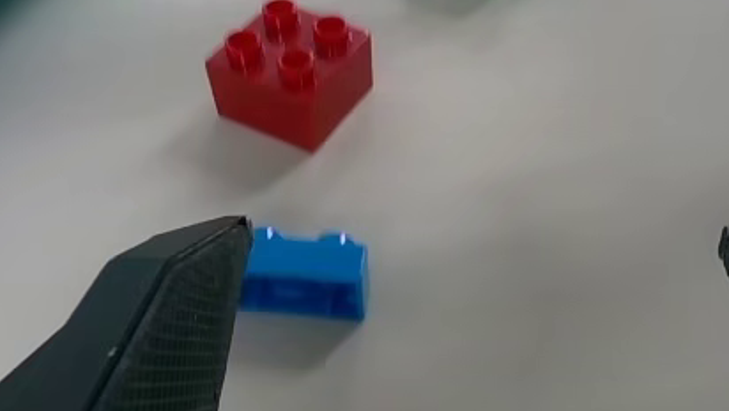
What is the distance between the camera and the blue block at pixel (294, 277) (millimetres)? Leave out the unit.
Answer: 140
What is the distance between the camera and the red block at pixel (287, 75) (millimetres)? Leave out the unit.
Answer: 171
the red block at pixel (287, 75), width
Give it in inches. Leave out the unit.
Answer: 1.5
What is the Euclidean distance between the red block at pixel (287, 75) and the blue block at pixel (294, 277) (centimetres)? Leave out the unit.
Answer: 5.6
